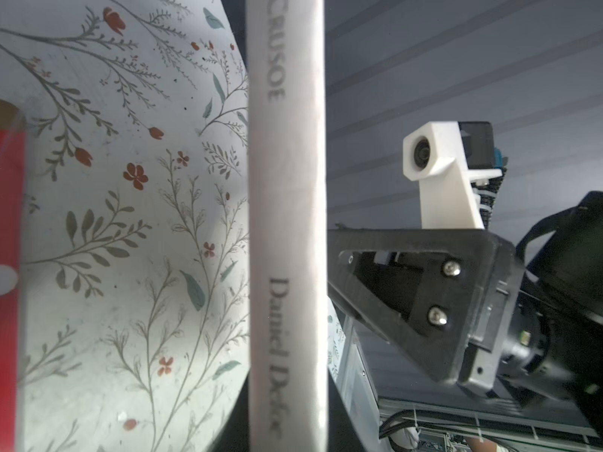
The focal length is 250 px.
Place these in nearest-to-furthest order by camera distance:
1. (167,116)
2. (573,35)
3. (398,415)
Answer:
(167,116) → (573,35) → (398,415)

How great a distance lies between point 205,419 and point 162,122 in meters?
0.22

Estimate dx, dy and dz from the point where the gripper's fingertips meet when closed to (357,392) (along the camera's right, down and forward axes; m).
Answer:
(0.114, 0.254, 0.411)

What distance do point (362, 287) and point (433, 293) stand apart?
34 millimetres

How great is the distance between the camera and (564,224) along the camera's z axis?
173 mm

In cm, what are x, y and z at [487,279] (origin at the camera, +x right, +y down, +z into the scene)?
(8.2, 2.2, 11.7)

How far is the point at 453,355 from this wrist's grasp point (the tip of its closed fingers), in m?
0.07

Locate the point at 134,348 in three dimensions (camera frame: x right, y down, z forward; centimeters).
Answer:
(-10.5, 7.2, 15.3)

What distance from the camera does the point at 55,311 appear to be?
123 millimetres

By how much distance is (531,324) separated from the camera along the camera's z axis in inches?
6.35

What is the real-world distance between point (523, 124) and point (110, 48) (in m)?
0.42

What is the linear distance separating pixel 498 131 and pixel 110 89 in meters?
0.41

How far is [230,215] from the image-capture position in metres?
0.25

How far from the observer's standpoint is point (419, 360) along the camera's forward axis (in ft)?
0.38

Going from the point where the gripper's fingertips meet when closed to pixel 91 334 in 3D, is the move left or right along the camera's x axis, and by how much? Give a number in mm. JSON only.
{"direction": "left", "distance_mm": 111}

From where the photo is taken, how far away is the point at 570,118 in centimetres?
30.3

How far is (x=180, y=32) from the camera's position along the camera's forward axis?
229mm

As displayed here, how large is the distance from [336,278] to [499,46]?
0.34 m

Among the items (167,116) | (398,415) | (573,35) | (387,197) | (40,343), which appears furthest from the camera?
(398,415)

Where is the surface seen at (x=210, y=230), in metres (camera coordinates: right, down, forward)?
(-0.083, 0.004, 0.225)

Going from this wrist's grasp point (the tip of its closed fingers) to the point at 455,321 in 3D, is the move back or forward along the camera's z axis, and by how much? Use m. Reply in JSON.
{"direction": "forward", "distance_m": 0.022}

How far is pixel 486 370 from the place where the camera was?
0.13 m

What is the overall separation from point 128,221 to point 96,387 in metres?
0.09

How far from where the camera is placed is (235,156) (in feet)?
0.90

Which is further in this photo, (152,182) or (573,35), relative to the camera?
(573,35)

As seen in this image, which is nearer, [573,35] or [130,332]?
[130,332]
